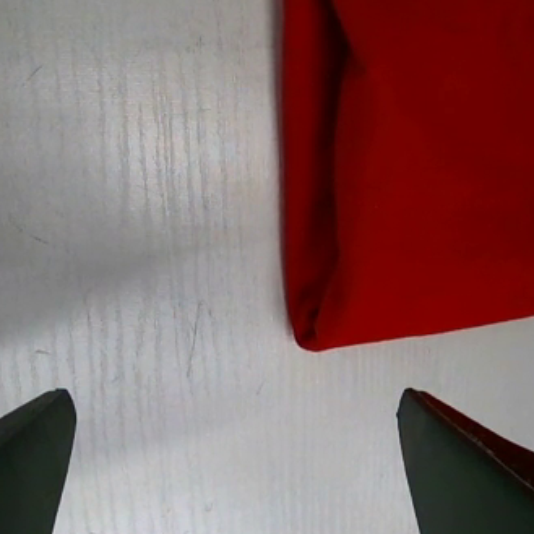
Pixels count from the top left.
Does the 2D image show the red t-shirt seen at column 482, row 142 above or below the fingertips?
above
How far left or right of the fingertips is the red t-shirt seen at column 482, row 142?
7.5 centimeters right
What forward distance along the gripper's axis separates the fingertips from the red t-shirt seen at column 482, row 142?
8.6 centimeters
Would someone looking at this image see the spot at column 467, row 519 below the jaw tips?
yes
